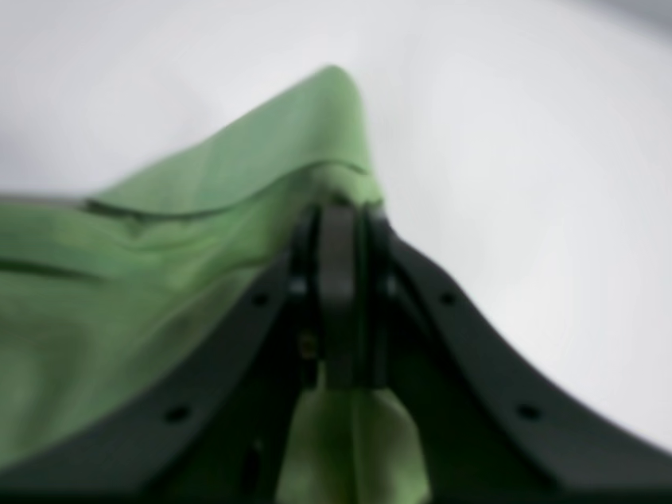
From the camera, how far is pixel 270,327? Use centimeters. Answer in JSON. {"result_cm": 7.8}
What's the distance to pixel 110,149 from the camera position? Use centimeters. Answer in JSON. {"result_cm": 27.2}
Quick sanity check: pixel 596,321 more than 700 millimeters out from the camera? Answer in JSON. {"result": false}
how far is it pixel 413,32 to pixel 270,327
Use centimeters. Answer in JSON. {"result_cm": 32.3}
